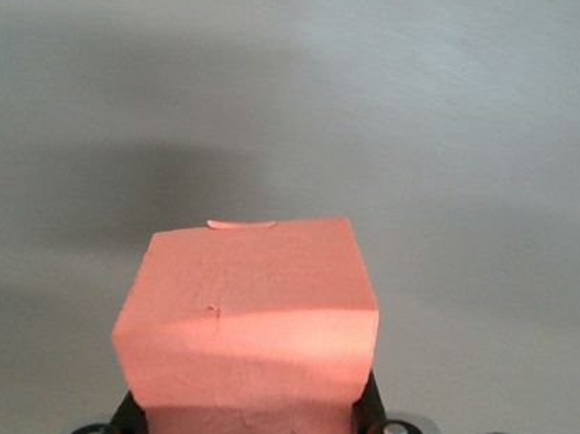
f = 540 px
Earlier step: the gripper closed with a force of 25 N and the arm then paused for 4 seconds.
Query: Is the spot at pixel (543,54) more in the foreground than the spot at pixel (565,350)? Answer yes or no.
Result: Yes.
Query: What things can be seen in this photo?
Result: An orange-pink block, black gripper parts, a grey surface
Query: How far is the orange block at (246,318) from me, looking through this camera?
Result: 123 millimetres.
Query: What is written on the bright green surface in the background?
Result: The surface is grey, with no writing visible.
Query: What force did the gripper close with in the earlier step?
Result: The gripper closed with a force of 25 N.
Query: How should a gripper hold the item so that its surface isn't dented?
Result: Grip it gently and evenly on opposite sides, since it may be soft.
